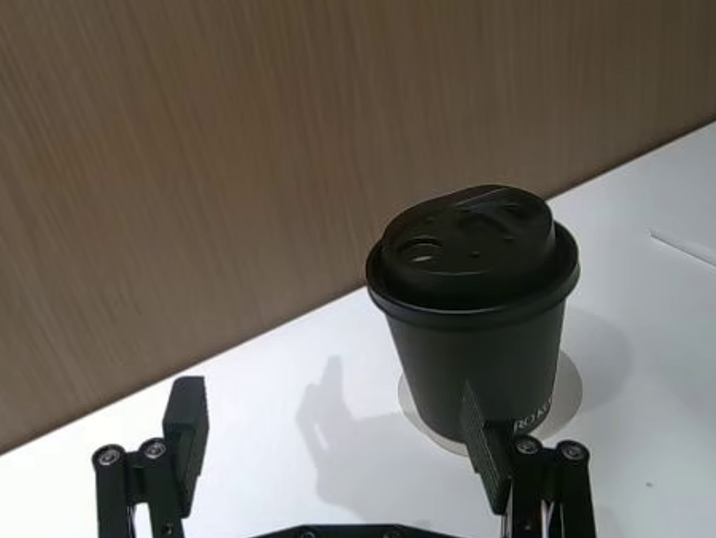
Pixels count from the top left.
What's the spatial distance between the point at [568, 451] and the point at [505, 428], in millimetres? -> Close to 16 millimetres.
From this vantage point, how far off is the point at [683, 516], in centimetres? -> Roughly 25.7 centimetres.
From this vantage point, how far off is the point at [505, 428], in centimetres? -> 16.2 centimetres, roughly.
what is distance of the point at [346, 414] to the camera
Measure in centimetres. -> That's 33.8 centimetres.
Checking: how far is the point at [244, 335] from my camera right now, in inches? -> About 16.3 inches from the camera.
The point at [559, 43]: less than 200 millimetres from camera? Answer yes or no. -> No.
